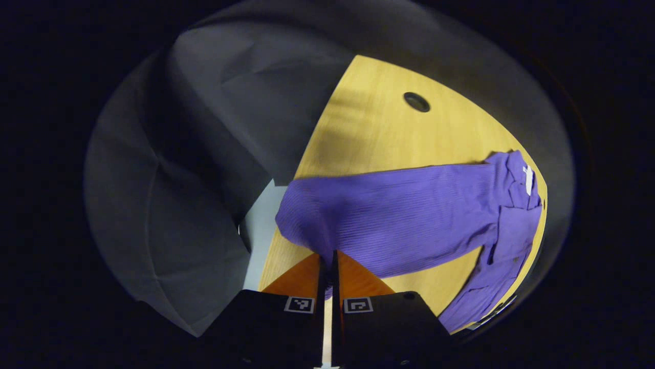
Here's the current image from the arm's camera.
> Please tell me the depth of point 368,76 as seen from the camera. I need it in inches. Digits only.
9.0
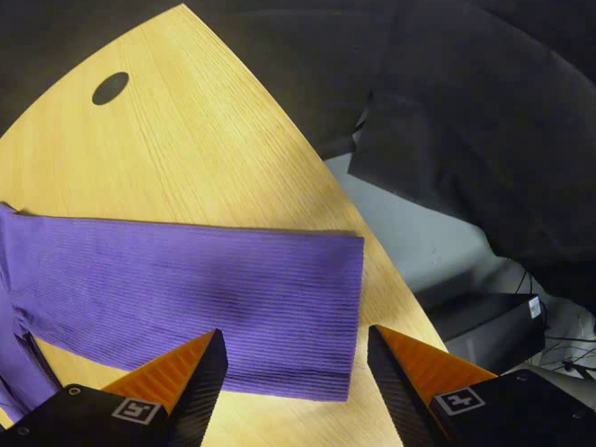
> Please tell me the depth of the light wooden table located at 212,120 as seen from the camera. I need it in inches. Digits only.
8.8
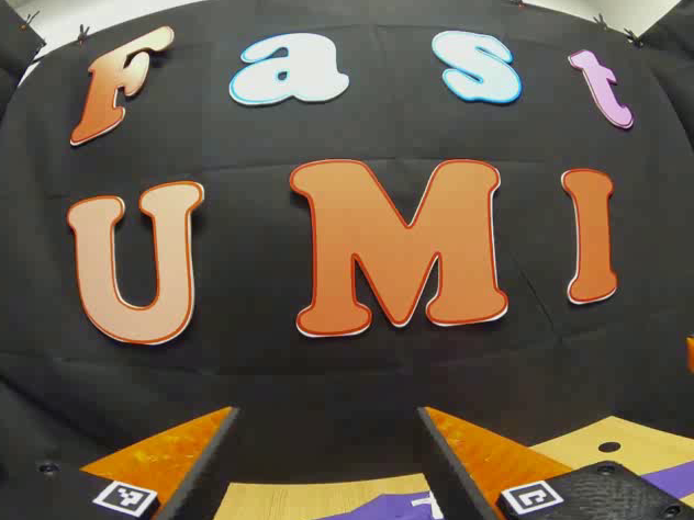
> Please tell me the depth of the wooden table located at 304,504 as seen from the camera. I need it in inches. Digits only.
22.4
